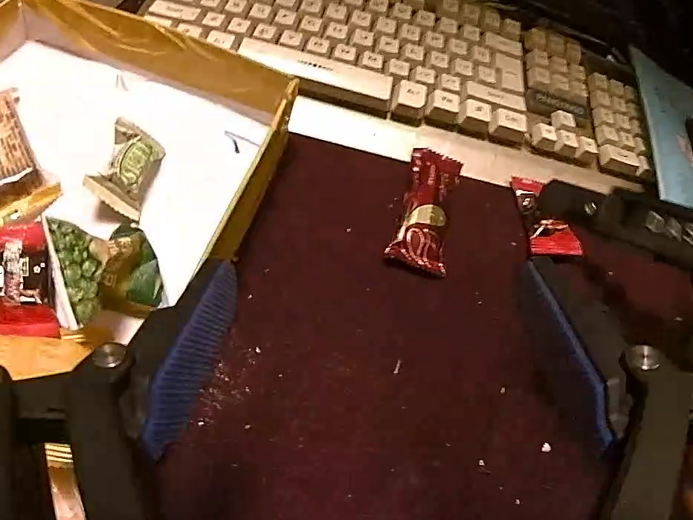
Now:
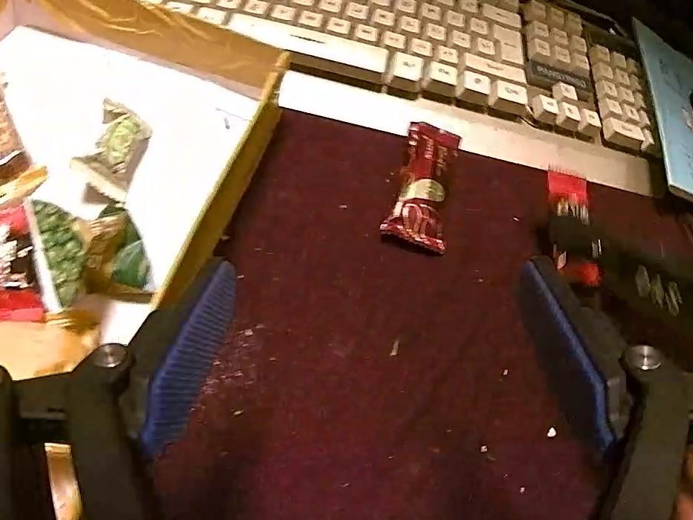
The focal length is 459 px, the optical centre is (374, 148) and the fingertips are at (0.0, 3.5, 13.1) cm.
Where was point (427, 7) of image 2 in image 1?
[430, 34]
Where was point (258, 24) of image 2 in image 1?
[267, 49]
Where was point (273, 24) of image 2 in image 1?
[281, 49]
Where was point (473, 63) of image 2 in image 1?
[474, 91]
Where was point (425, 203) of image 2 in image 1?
[428, 228]
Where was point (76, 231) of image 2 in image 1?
[93, 251]
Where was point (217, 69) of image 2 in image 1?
[227, 92]
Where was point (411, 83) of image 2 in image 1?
[414, 110]
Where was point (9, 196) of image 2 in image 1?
[22, 212]
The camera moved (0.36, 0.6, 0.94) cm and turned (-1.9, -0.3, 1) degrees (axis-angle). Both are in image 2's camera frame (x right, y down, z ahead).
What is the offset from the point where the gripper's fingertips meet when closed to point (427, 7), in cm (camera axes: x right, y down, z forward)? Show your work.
Match in image 1: (430, 34)
Lens distortion: too large to triangulate
Depth ≈ 32.1 cm
Right of the camera ≈ 3.8 cm
Down from the camera ≈ -10.3 cm
From the fingertips = (right, down, depth) - fingertips = (3.8, -10.3, 32.1) - (0.0, 3.5, 13.1) = (3.8, -13.8, 19.0) cm
Between the fingers? no
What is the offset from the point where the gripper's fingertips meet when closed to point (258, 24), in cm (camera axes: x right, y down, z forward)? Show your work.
Match in image 1: (267, 49)
Lens distortion: too large to triangulate
Depth ≈ 27.8 cm
Right of the camera ≈ -7.4 cm
Down from the camera ≈ -7.9 cm
From the fingertips = (right, down, depth) - fingertips = (-7.4, -7.9, 27.8) - (0.0, 3.5, 13.1) = (-7.4, -11.4, 14.7) cm
Between the fingers? no
